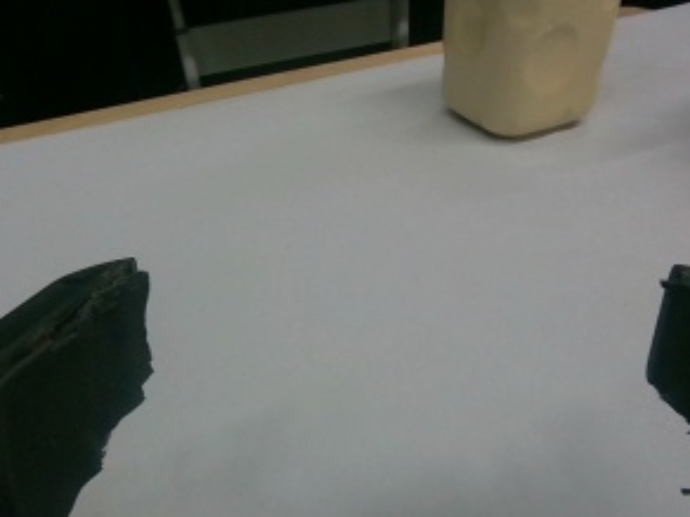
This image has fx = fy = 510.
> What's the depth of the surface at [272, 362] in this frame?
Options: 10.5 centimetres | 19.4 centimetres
19.4 centimetres
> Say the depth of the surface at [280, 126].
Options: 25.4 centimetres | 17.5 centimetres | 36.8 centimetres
36.8 centimetres
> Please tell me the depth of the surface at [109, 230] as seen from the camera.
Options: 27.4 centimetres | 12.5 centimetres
27.4 centimetres
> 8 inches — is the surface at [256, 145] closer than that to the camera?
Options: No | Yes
No
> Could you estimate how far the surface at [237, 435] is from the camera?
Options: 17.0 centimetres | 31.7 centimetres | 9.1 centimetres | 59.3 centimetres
17.0 centimetres
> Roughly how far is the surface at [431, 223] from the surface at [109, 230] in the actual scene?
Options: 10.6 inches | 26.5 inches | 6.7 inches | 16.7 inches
6.7 inches
